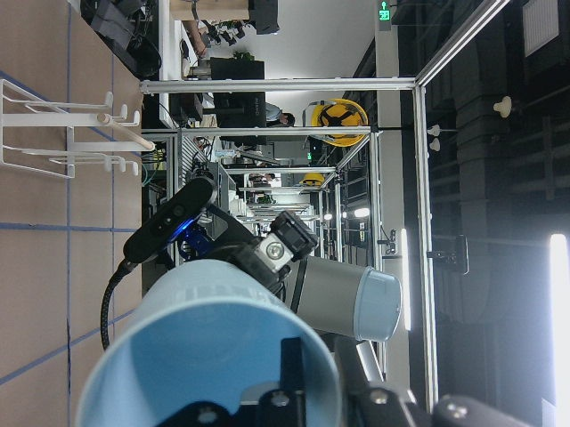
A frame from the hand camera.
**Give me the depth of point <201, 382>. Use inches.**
7.6 inches

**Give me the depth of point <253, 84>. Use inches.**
52.1 inches

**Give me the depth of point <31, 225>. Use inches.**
28.2 inches

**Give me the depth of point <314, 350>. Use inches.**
5.7 inches

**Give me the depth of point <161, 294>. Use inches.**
6.3 inches

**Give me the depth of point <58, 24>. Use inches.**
32.0 inches

